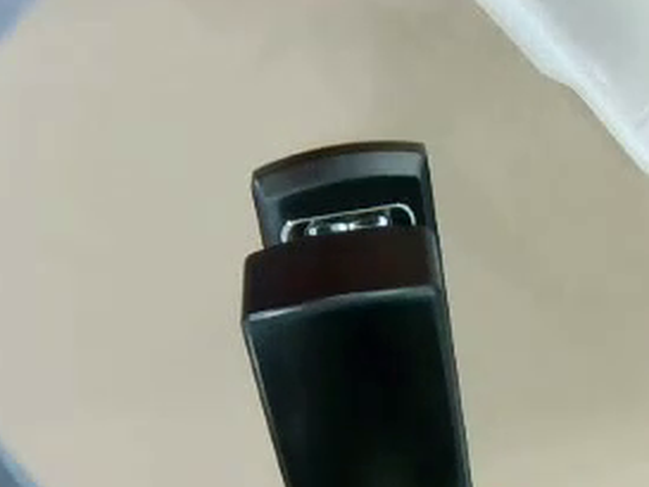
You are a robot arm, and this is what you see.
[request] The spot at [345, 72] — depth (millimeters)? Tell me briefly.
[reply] From the lens, the spot at [345, 72] is about 458 mm away.
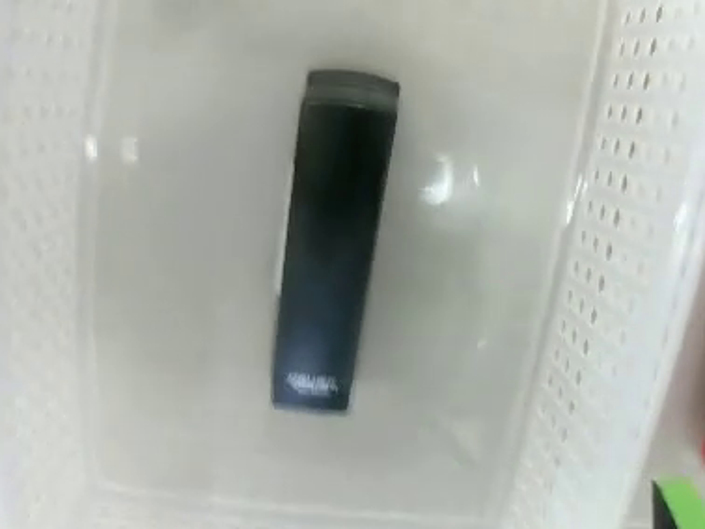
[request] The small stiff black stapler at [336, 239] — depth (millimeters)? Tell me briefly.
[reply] From the lens, the small stiff black stapler at [336, 239] is about 209 mm away.
